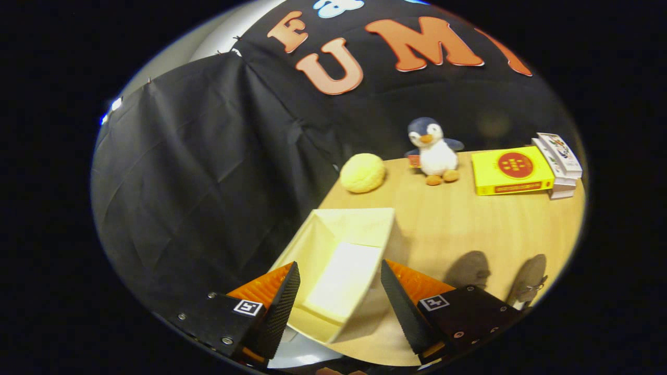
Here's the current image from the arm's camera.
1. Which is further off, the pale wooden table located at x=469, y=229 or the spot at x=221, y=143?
the spot at x=221, y=143
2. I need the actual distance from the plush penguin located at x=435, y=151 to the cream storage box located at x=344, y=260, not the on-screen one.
43.0cm
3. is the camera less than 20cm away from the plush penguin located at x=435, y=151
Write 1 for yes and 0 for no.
0
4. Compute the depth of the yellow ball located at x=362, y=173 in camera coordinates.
55.9cm
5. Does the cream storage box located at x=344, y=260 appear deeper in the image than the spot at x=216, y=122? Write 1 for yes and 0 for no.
0
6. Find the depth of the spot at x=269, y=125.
84.8cm
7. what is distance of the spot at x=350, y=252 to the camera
41.6cm
